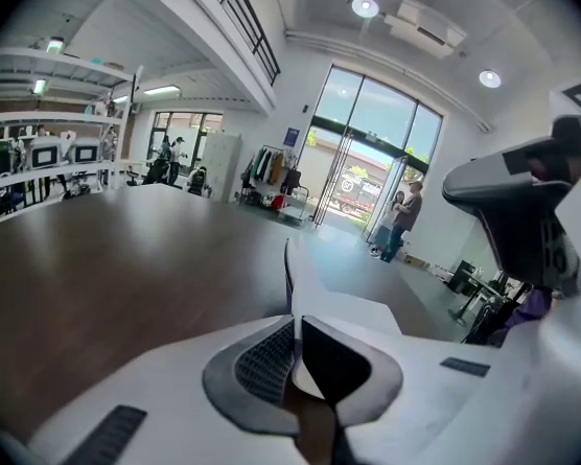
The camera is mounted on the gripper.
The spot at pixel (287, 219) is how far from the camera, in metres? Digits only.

3.548

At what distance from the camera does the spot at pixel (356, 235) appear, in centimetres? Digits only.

418.0

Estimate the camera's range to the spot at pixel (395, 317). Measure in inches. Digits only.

12.0

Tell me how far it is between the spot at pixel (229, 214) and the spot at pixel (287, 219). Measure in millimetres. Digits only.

2985

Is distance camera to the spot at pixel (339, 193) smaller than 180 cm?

No

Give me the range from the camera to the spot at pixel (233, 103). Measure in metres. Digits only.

3.292

